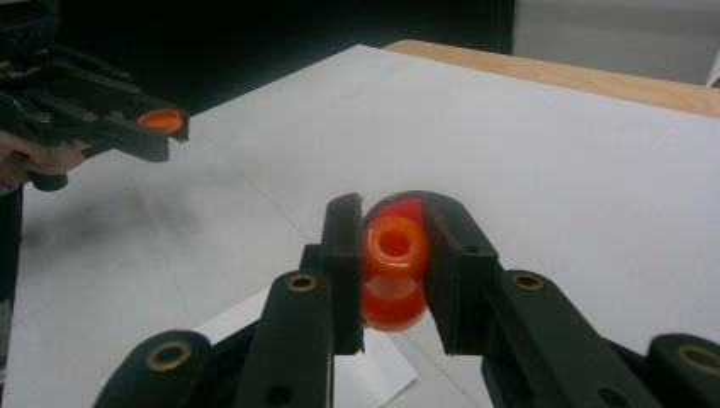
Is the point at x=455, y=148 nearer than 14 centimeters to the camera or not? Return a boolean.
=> False
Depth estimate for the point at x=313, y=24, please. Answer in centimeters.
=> 65.9
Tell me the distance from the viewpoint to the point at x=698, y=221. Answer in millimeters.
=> 216
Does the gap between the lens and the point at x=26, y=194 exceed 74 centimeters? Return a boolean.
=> False
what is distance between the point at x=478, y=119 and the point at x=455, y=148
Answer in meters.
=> 0.052
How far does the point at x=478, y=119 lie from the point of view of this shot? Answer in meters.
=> 0.353
